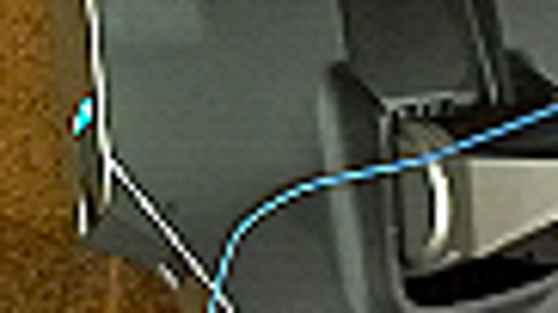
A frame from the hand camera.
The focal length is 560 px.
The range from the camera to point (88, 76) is 44 cm.
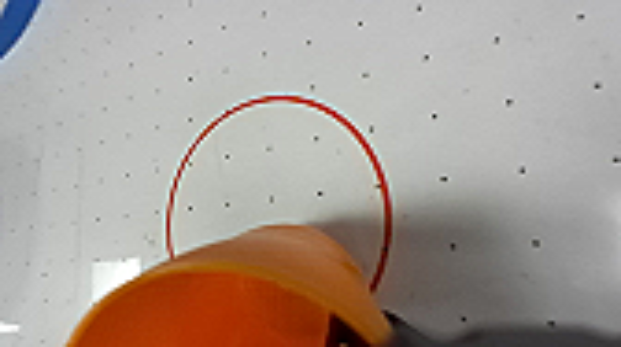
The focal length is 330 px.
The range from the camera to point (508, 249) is 12 cm.
